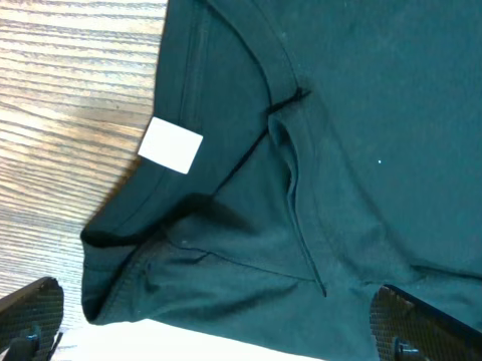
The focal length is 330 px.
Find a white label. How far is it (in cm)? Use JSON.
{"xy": [170, 145], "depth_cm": 21.7}
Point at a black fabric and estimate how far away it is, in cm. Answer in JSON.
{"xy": [356, 189], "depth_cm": 23.8}
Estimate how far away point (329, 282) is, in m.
0.257
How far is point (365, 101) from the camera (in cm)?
22.2
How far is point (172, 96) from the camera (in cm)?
21.1
